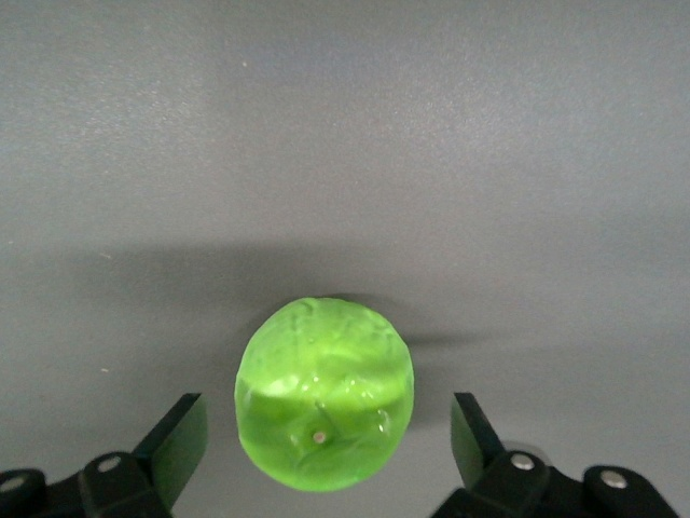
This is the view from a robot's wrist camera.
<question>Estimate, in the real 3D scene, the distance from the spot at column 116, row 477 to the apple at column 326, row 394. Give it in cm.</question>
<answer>6.4 cm.</answer>
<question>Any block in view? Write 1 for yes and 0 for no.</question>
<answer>0</answer>
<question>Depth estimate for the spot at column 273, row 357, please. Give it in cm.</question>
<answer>15.1 cm.</answer>
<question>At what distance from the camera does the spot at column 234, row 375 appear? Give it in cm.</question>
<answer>21.4 cm.</answer>
